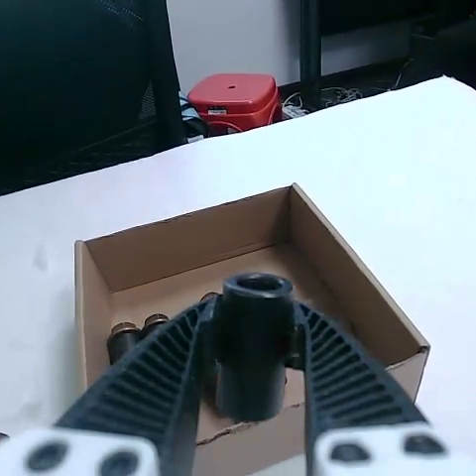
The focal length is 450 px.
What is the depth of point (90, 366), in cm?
22.0
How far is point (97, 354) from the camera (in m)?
0.238
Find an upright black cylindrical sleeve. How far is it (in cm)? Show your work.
Position in the image: (252, 358)
Edges: (214, 347), (295, 347)
Size in pixels = 295 - 214 = 81 px
Physical size ≈ 2.3 cm
Depth = focal length * physical size / size in pixels = 450 * 2.3 / 81 = 12.8 cm
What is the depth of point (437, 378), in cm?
24.3
